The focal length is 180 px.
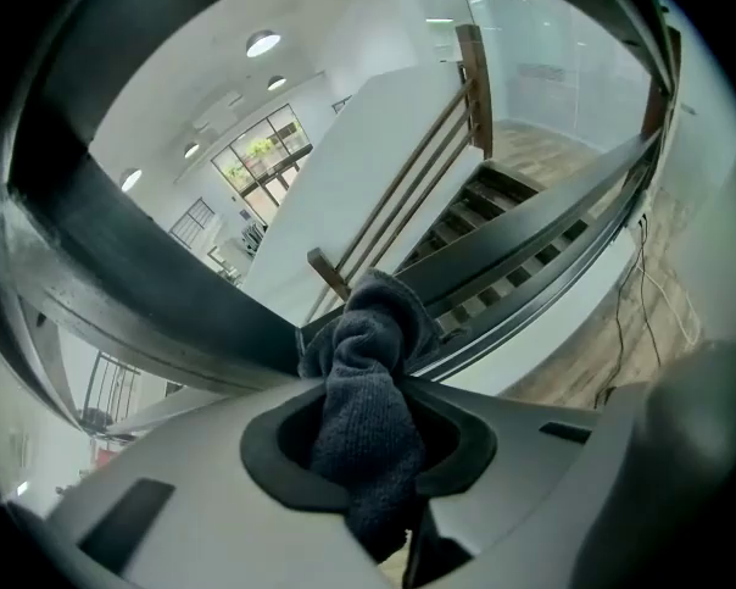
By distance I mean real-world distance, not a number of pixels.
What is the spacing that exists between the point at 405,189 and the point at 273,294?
5.772 feet

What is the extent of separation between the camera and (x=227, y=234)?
605.0 centimetres

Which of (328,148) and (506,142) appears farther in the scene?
(506,142)

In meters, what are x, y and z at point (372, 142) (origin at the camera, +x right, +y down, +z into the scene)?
(0.039, -1.166, 1.160)

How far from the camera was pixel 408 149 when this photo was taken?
1255 millimetres

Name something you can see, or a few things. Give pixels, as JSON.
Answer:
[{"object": "handrail", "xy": [106, 270]}, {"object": "dark grey cloth", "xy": [369, 355]}]

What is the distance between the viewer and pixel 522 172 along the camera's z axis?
1.222 metres

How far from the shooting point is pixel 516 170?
4.116 ft

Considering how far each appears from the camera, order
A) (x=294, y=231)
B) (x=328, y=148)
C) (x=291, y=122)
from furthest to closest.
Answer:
(x=291, y=122), (x=294, y=231), (x=328, y=148)

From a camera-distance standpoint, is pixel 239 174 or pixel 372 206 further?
pixel 239 174

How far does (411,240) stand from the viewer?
6.381 ft

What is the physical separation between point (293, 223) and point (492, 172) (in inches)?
75.73

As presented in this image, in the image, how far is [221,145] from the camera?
3926mm

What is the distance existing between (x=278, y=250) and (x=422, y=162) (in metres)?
1.535

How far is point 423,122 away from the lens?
43.54 inches

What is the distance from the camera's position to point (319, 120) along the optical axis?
14.426 feet

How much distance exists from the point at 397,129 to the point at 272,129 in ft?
20.175

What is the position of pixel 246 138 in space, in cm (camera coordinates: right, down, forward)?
(-400.2, -513.2, 422.6)
